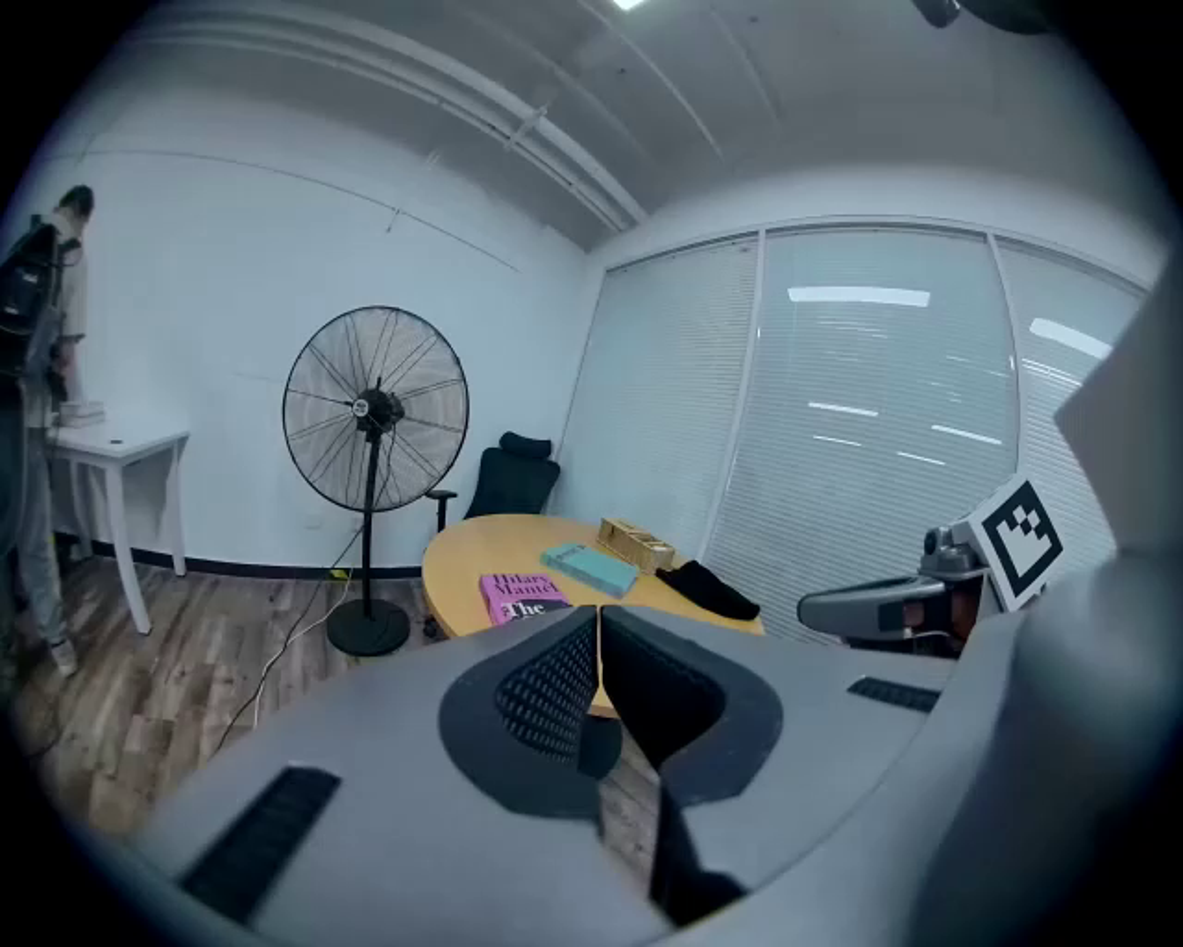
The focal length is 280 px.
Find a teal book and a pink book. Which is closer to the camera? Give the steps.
Teal book: at (592, 566), depth ≈ 73.3 cm
Pink book: at (527, 596), depth ≈ 51.5 cm
Depths: 51.5 < 73.3
Closer: pink book
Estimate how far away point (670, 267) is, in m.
1.378
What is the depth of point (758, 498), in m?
0.986
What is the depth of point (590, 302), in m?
1.807
